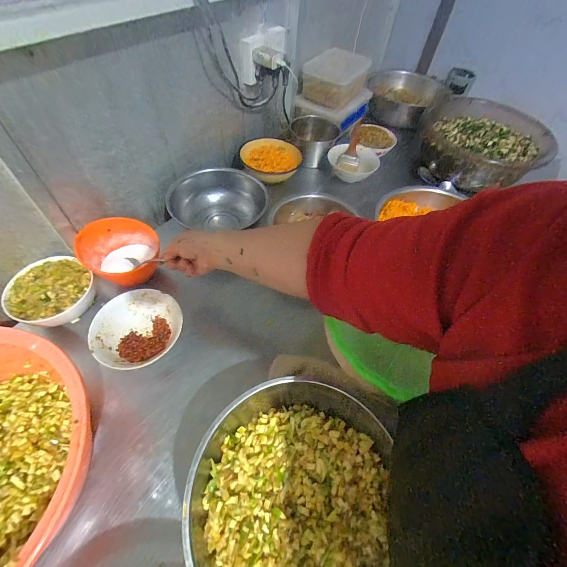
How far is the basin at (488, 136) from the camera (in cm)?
92.4
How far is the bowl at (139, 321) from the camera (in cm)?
50.8
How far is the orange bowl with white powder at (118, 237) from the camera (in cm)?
55.6
